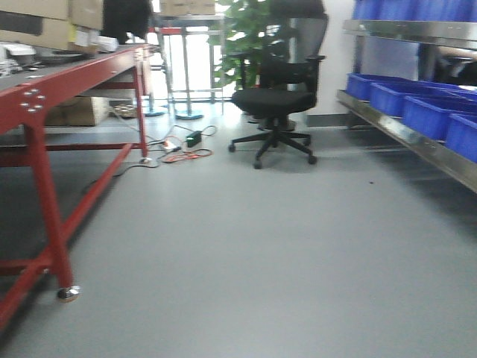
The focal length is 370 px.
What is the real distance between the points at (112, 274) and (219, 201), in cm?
77.4
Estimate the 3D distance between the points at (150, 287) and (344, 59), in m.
2.501
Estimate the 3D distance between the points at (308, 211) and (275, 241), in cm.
29.6
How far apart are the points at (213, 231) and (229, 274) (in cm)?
35.2
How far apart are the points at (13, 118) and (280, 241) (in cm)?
121.0
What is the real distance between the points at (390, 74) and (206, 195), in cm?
199.6
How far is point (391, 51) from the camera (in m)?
3.082
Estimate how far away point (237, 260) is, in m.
1.605
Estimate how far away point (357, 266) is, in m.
1.538
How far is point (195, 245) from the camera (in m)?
1.724
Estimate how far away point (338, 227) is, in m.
1.816
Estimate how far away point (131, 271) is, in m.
1.564
